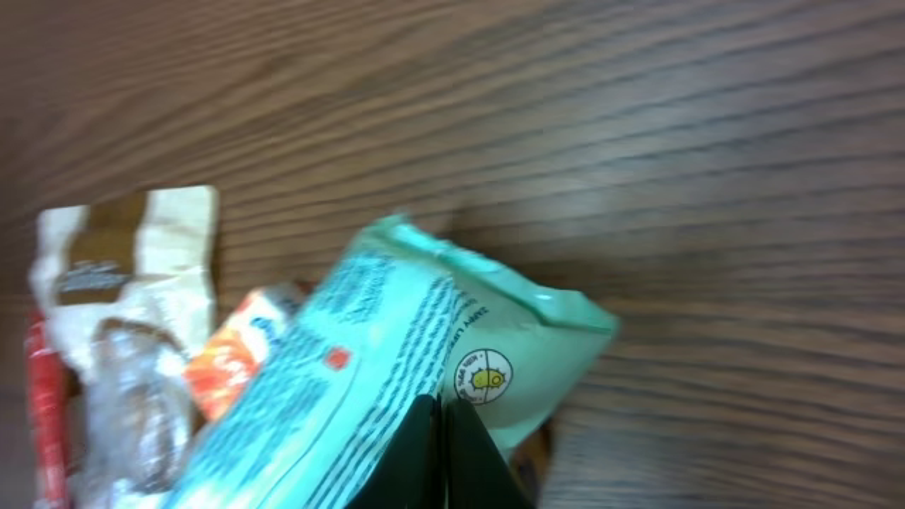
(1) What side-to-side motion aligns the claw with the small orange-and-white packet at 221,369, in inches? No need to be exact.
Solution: 4in left.
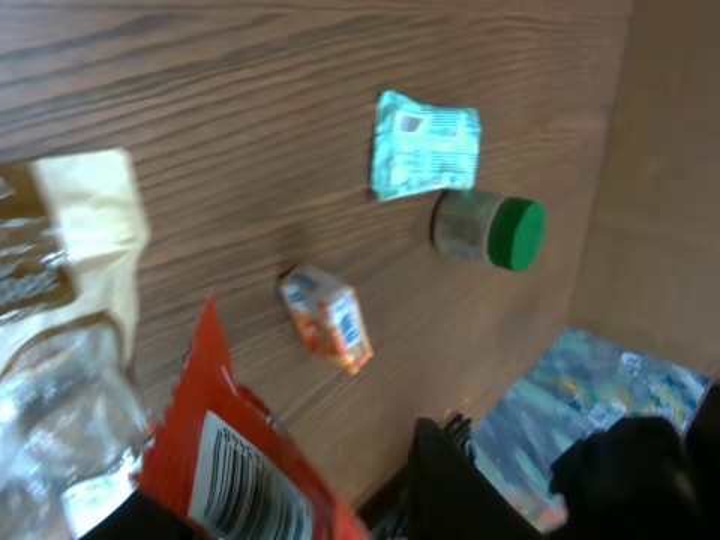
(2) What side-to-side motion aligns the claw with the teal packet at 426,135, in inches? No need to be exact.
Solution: 4in right.
